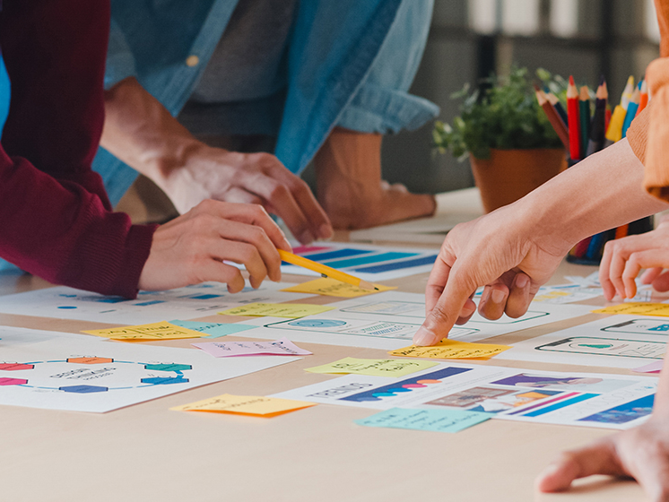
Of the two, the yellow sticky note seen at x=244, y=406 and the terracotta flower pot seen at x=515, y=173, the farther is the terracotta flower pot.
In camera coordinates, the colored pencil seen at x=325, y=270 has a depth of 1.46 m.
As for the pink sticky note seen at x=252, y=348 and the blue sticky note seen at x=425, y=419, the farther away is the pink sticky note.
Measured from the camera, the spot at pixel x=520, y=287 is 1.28 m away.
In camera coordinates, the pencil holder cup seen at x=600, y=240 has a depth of 1.63 m.
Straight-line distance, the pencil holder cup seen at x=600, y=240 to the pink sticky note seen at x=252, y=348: 0.53 m.
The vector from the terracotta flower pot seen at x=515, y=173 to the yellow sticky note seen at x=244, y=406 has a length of 0.85 m.
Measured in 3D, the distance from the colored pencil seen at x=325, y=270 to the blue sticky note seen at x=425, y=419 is 0.44 m.
